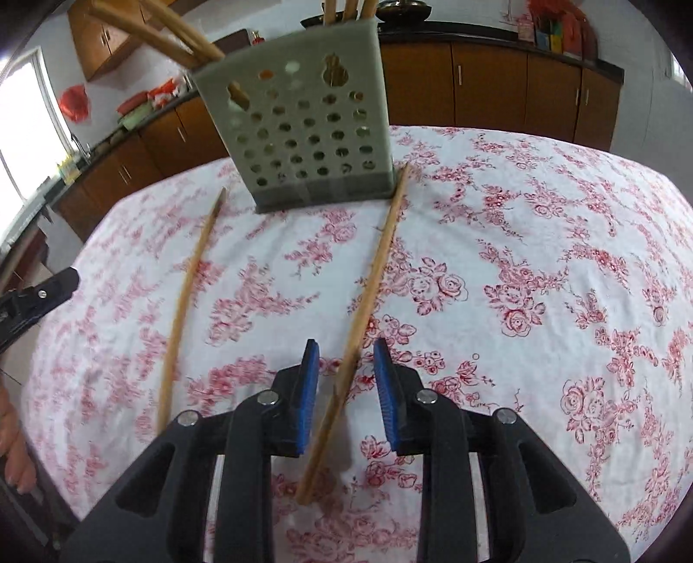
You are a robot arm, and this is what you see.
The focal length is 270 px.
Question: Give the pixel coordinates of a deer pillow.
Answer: Not in frame.

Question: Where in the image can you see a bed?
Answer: Not in the image.

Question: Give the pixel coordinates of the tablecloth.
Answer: (519, 225)

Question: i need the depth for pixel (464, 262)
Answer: 15.0 cm.

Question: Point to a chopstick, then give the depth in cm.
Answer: (368, 285), 15.1 cm

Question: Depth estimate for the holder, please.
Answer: 15.9 cm.

